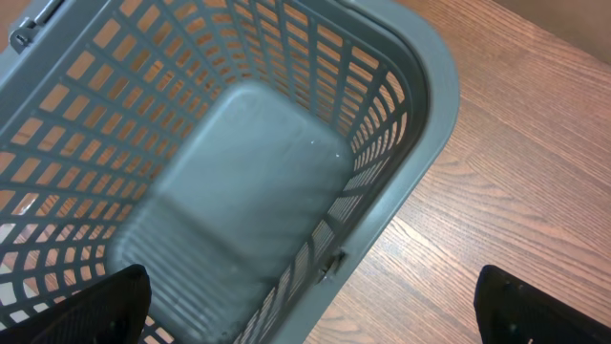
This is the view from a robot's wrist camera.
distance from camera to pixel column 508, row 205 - 449 millimeters.
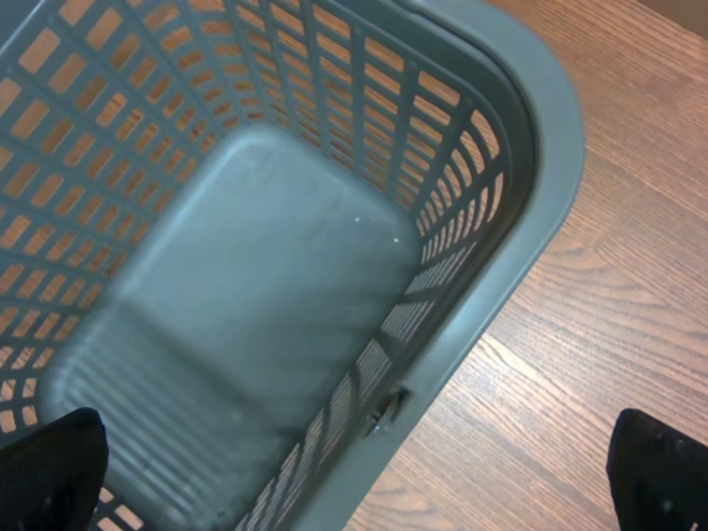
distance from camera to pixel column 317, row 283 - 456 millimeters.
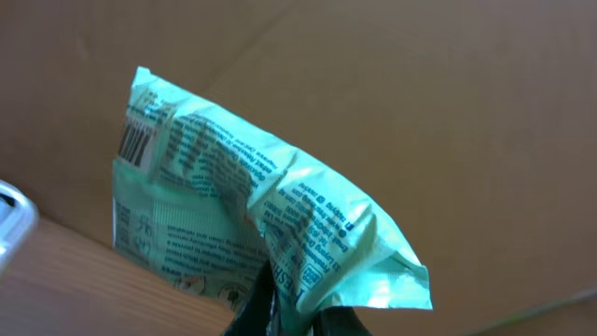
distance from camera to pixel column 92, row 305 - 353 millimeters.
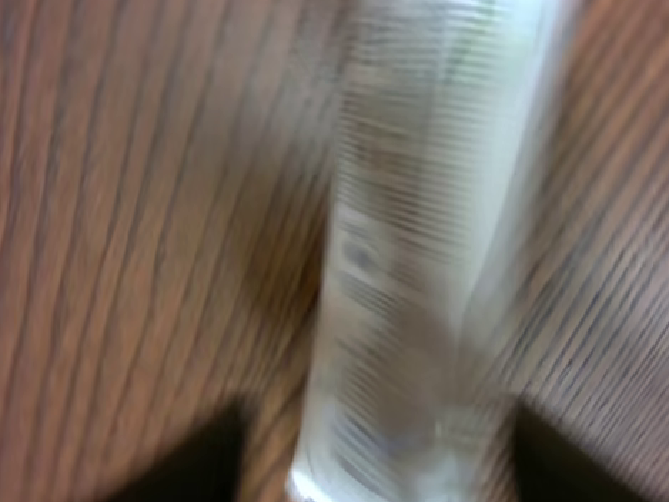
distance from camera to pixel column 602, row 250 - 144 millimeters.
